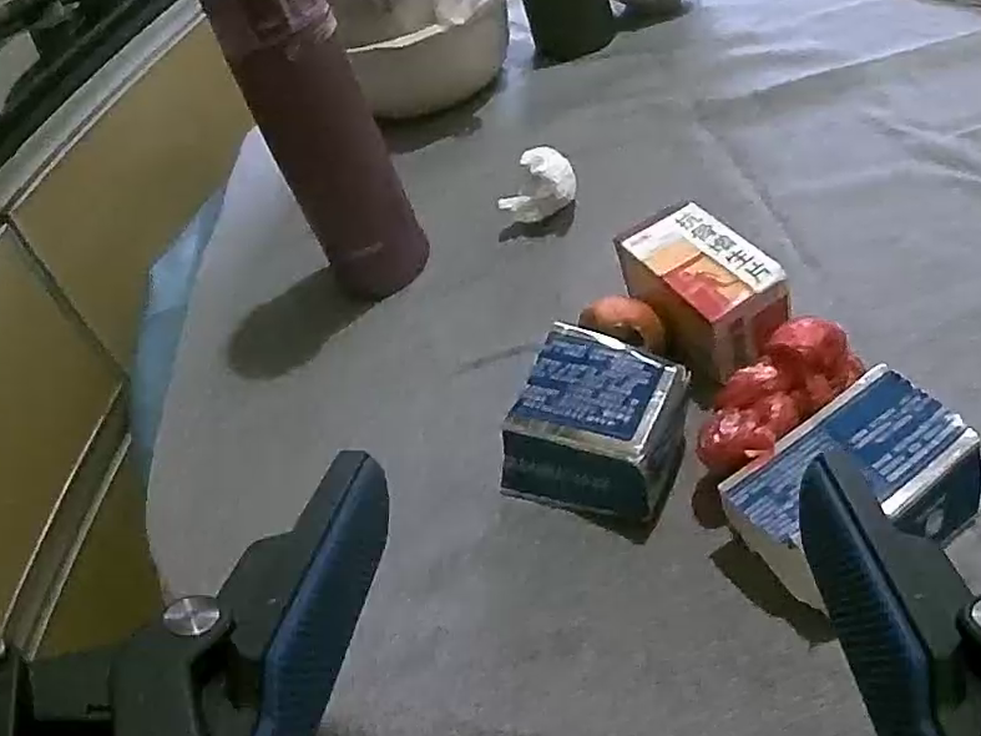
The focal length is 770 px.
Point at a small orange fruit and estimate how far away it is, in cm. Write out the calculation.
Pixel: (625, 319)
Edge pixels: (589, 304), (668, 336)
Apparent span = sqrt((668 - 589)^2 + (336 - 304)^2) = 85 px
Physical span: about 4.0 cm
Distance from the camera = focal length * physical span / apparent span = 770 * 4.0 / 85 = 36.2 cm
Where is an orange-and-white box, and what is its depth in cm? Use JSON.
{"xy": [703, 280], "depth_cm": 35.4}
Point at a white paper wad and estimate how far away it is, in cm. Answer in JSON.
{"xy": [544, 186], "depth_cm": 46.2}
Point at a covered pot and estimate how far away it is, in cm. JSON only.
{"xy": [416, 11], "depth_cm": 55.3}
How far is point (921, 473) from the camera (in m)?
0.263
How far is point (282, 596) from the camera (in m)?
0.082
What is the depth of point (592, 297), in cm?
42.7
